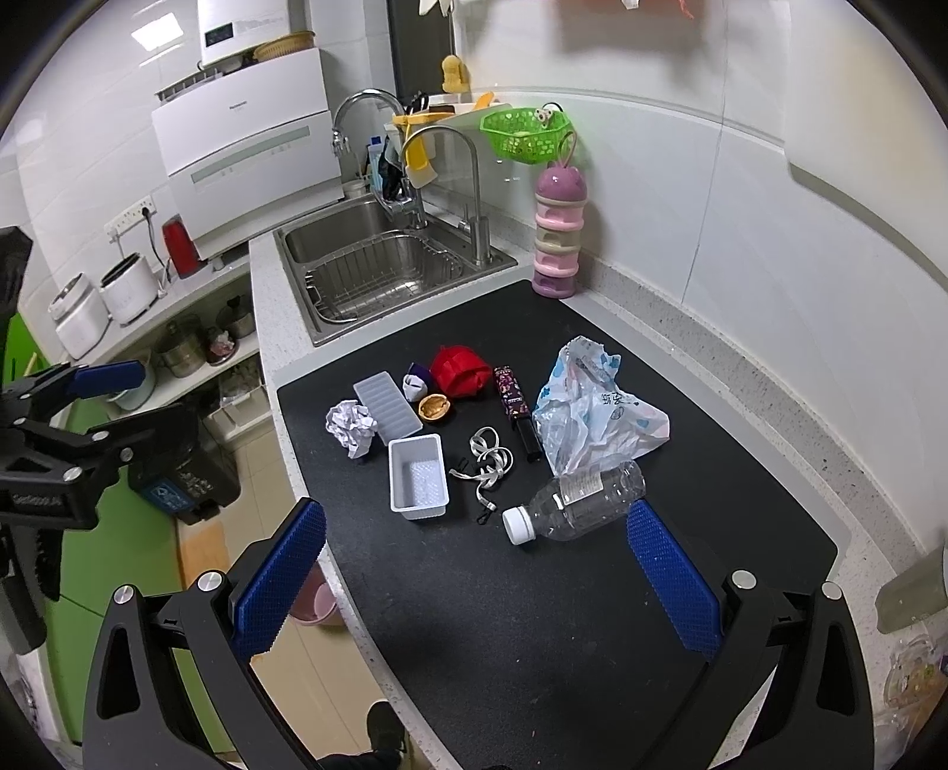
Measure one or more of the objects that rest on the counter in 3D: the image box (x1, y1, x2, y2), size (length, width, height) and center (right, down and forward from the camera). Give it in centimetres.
- white plastic container: [388, 434, 449, 520]; [9.0, 5.5, 3.7]; [-5.6, 9.4, 34.8] cm
- crumpled white paper: [325, 400, 378, 459]; [5.9, 4.5, 4.9]; [-13.3, 5.0, 38.9] cm
- red cloth: [430, 346, 492, 399]; [5.7, 5.6, 5.0]; [-1.5, -0.9, 43.4] cm

